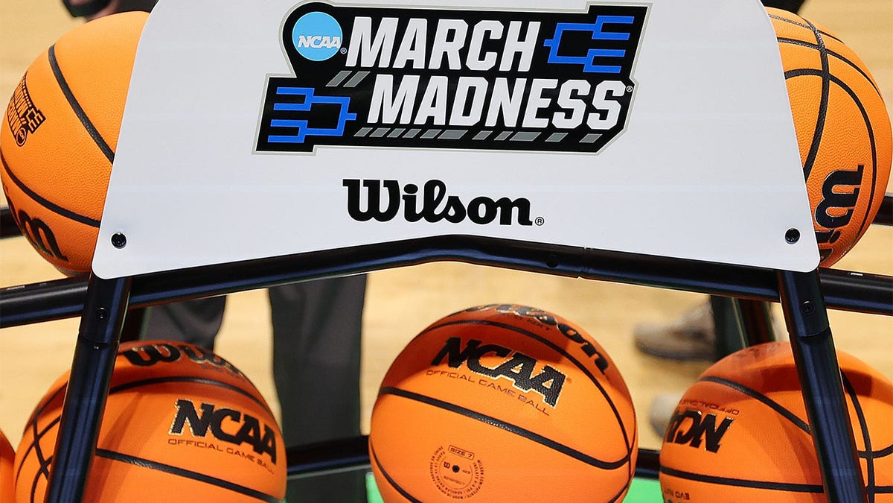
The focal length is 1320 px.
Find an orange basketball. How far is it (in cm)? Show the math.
Location: (168, 432)
Endpoints: (23, 437), (277, 430)
Span in the image = √((277 − 23)² + (437 − 430)²) = 254 px
Real span ≈ 23.5 cm
Depth = focal length × real span ÷ span in the image = 1320 × 23.5 ÷ 254 = 122.1 cm
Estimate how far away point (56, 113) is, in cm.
119.2
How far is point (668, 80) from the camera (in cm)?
108.0
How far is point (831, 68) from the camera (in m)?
1.208
